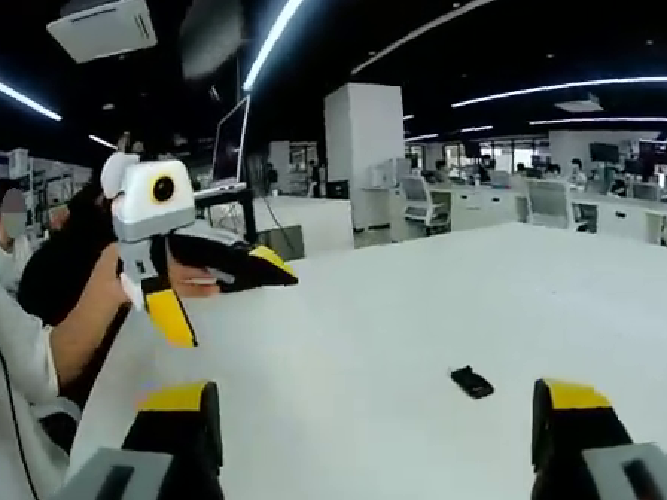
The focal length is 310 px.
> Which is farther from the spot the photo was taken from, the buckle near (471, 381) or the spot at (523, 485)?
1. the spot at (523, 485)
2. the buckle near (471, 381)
2.
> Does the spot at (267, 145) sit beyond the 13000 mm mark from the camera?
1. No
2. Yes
1.
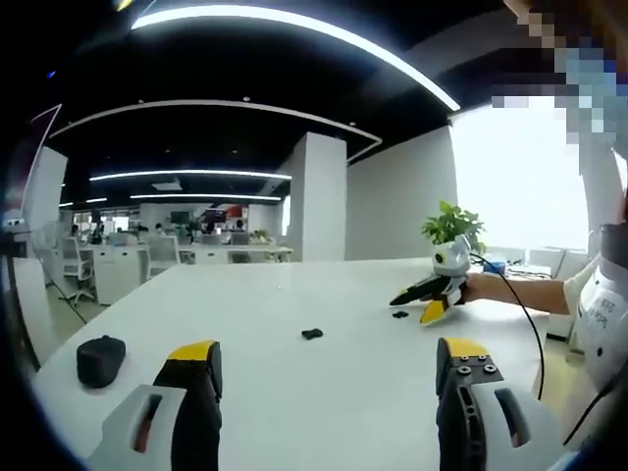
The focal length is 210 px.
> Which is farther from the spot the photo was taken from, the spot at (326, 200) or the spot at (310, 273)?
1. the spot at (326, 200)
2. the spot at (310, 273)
1.
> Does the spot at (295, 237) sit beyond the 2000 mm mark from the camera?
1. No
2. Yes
2.
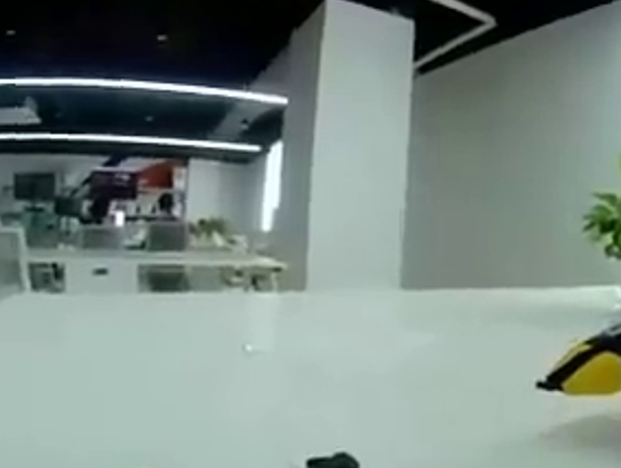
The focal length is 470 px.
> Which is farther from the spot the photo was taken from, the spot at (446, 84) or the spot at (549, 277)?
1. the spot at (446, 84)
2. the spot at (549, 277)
1.
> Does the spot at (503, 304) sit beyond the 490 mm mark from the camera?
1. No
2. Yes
2.
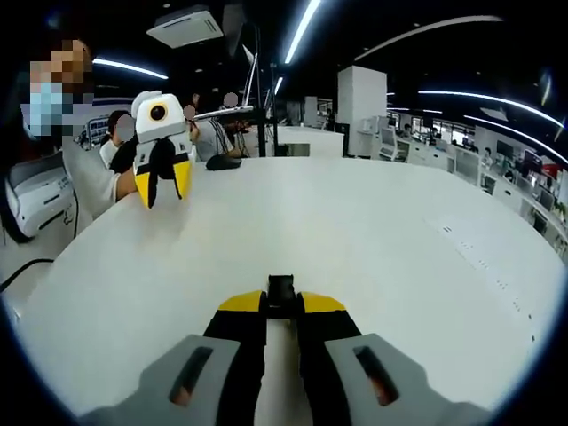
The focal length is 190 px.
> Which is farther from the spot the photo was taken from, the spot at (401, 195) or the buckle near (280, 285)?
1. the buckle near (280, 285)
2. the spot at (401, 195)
2.
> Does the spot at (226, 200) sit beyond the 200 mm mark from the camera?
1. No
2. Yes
2.
